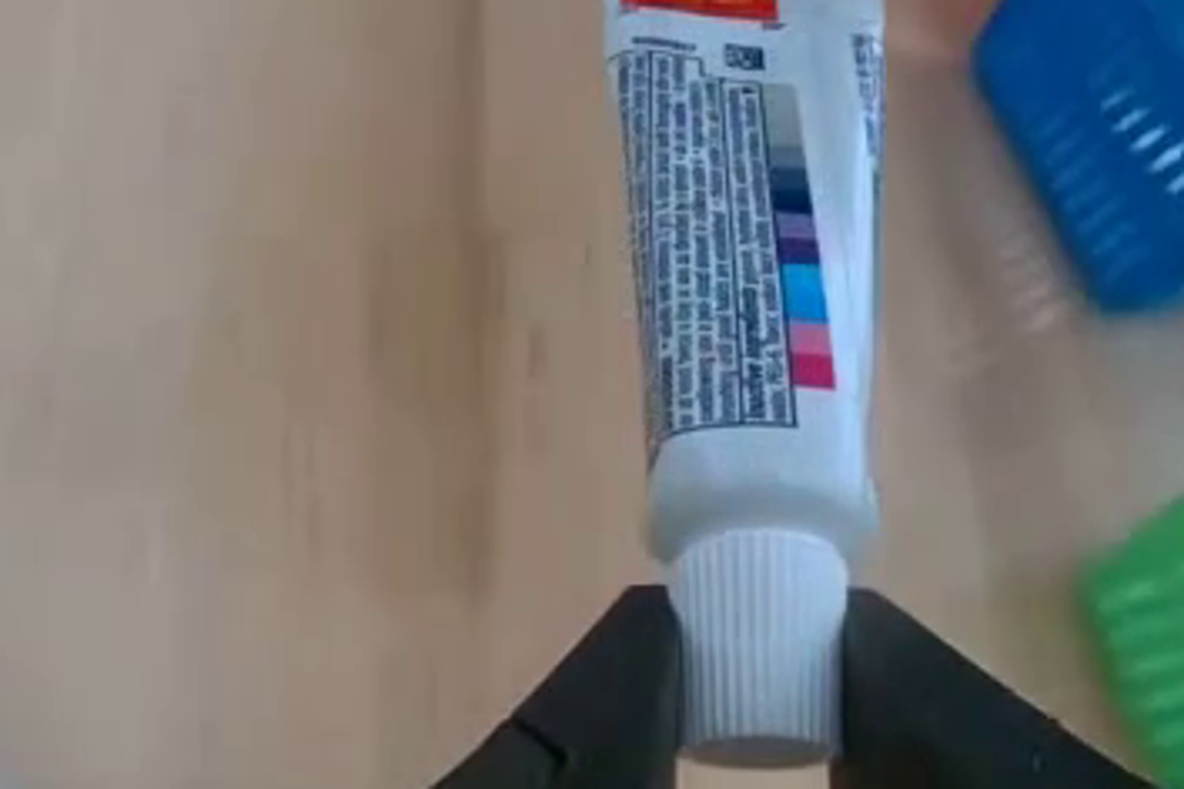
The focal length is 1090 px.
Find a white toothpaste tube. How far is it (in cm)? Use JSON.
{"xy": [740, 235], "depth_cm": 11.3}
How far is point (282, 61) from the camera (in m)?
0.195
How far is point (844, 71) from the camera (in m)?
0.133
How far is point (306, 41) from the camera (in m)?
0.199
